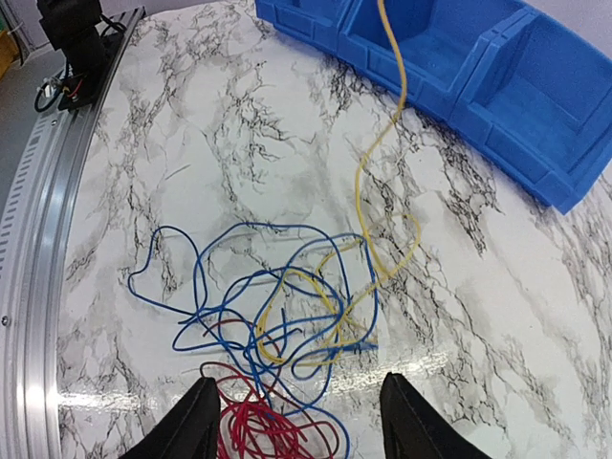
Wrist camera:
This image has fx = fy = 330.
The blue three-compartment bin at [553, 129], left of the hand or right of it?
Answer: Right, as far as I can tell.
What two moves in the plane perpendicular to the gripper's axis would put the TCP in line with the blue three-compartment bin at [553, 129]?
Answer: It's 33.5 centimeters to the right and 5.8 centimeters up in the gripper's frame.
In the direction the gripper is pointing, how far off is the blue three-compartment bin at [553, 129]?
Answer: 28.9 centimeters in the pointing direction.
